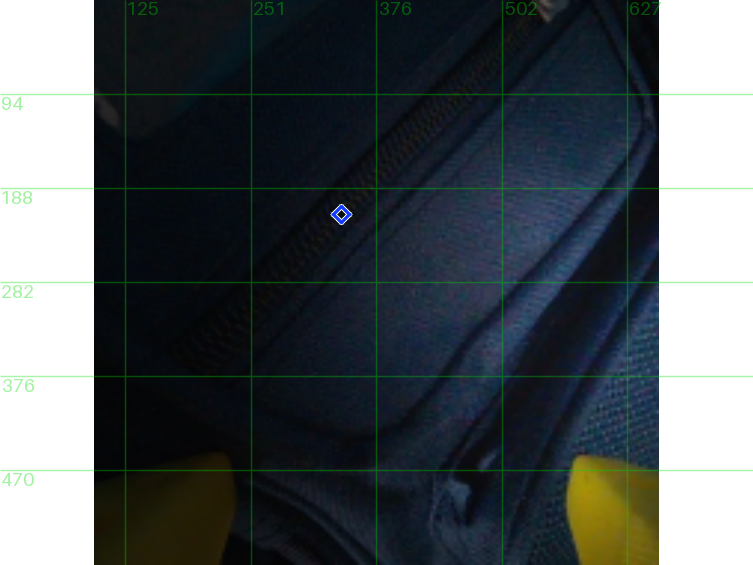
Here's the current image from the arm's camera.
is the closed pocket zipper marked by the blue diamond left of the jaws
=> Yes
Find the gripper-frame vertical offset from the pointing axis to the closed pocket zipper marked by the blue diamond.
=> 4.4 cm up
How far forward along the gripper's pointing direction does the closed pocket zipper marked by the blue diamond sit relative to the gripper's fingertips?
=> 2.7 cm
